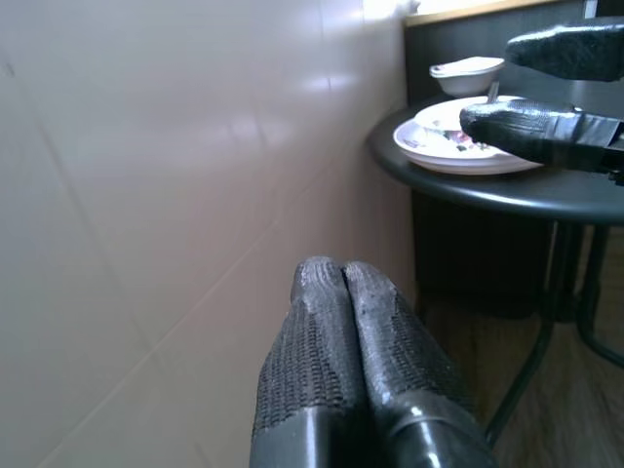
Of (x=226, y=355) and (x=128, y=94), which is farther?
(x=226, y=355)

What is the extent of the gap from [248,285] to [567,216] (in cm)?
30.4

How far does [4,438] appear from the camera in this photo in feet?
0.623

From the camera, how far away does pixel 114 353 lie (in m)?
0.242

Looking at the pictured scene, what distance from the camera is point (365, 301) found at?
0.239 ft

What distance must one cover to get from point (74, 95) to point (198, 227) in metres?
0.125

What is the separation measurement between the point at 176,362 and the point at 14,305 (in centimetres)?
12.8

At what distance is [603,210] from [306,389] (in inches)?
15.22

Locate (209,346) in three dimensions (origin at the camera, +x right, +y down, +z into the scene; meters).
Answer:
(-0.088, 0.093, 0.325)

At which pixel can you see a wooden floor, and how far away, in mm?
(574, 409), 876 mm

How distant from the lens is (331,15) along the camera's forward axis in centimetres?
52.4

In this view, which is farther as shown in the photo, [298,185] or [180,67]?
[298,185]

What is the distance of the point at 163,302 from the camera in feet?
0.905

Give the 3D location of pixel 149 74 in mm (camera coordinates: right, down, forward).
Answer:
(-106, -102, 249)

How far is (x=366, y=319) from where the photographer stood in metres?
0.069

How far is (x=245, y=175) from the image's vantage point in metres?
0.360

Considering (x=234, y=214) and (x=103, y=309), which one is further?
(x=234, y=214)

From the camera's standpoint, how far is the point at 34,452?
0.203m
